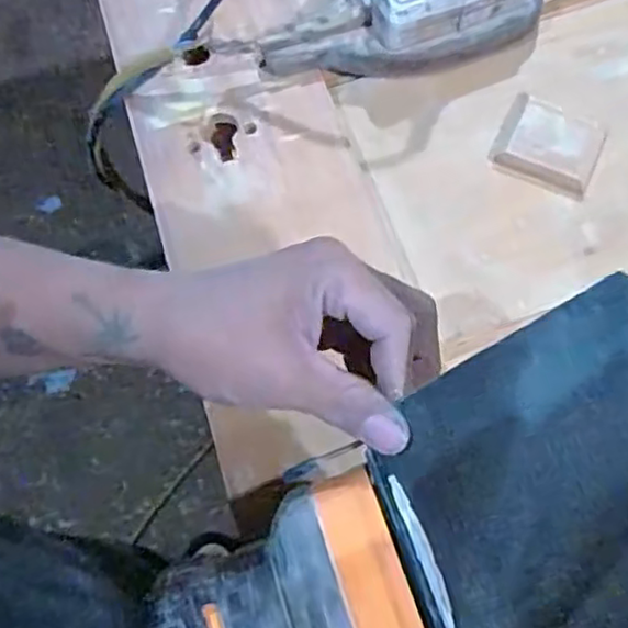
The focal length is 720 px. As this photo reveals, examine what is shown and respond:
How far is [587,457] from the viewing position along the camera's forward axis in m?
0.233

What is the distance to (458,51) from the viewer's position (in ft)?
1.597

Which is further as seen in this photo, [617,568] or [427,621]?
[427,621]

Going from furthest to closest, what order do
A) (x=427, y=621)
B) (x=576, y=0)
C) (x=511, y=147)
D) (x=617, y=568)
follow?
(x=576, y=0) > (x=511, y=147) > (x=427, y=621) > (x=617, y=568)

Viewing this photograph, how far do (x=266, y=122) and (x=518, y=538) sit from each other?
325mm

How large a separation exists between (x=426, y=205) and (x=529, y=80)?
12.5 cm

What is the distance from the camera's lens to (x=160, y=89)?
498mm

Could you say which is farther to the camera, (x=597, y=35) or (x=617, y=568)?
(x=597, y=35)

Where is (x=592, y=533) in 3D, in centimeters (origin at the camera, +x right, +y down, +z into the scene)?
(8.8, 6.8, 23.4)

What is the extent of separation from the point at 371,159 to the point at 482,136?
0.077 meters

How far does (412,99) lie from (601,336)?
32.3 cm

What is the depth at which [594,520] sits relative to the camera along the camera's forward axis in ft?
0.768

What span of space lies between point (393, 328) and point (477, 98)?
10.79 inches

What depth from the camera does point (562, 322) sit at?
22.1 cm

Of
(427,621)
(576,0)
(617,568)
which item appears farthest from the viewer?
(576,0)

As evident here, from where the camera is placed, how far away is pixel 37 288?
0.309 metres

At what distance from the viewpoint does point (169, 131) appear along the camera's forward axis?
0.483 metres

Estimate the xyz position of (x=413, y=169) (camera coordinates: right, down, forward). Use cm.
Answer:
(6.7, -9.8, 47.6)

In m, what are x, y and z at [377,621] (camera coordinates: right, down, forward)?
(0.024, 0.109, 0.276)

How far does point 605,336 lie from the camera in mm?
215

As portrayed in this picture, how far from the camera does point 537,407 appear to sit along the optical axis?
0.242 meters

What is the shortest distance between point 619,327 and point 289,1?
0.421m
